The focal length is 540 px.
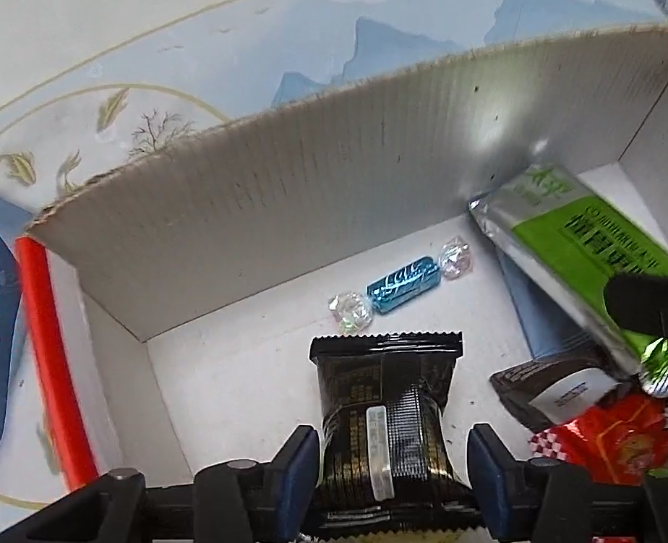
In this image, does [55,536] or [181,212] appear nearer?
[55,536]

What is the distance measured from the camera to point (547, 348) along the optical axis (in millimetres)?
227

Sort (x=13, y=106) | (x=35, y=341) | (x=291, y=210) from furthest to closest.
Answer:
(x=13, y=106) → (x=291, y=210) → (x=35, y=341)

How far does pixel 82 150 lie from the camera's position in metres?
0.29

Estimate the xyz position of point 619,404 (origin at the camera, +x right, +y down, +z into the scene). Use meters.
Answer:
(0.102, 0.047, 0.172)

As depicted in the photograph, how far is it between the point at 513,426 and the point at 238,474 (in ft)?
0.51

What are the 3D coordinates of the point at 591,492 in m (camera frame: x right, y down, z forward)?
(0.047, 0.041, 0.087)

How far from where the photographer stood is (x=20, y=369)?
24.1 cm

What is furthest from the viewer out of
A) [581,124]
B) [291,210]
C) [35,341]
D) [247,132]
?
[581,124]

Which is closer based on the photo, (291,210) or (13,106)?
(291,210)

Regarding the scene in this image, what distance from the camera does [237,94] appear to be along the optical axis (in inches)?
11.96

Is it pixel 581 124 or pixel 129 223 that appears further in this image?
pixel 581 124

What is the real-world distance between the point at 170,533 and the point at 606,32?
21.3 centimetres

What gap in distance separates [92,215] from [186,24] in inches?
9.12

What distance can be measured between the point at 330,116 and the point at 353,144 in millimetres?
19

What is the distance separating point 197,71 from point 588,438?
29.1 centimetres

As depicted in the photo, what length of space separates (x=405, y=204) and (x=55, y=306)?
0.15 meters

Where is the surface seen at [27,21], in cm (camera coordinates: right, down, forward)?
(-25.1, -20.3, 35.3)

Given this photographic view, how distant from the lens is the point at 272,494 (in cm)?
10.0

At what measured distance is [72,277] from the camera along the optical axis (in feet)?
0.53

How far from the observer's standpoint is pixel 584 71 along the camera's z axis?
7.59 inches

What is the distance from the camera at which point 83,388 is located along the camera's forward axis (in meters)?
0.14

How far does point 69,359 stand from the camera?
0.14 m
